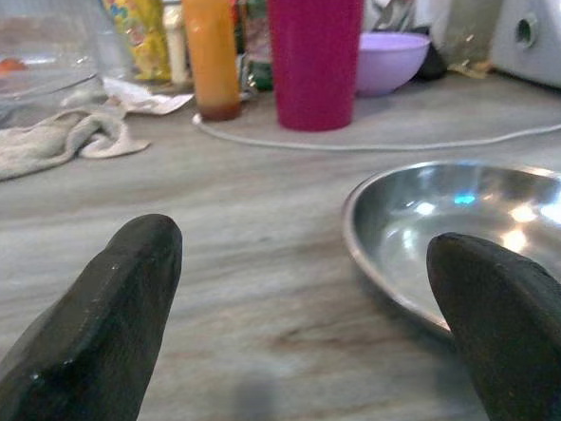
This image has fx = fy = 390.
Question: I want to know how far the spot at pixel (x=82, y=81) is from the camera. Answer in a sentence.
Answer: From where the picture was taken, the spot at pixel (x=82, y=81) is about 0.436 meters away.

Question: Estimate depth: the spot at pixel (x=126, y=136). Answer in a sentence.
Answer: The range from the camera to the spot at pixel (x=126, y=136) is 0.376 meters.

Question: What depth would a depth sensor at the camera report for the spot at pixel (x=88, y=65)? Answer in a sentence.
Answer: The distance between the camera and the spot at pixel (x=88, y=65) comes out to 0.568 meters.

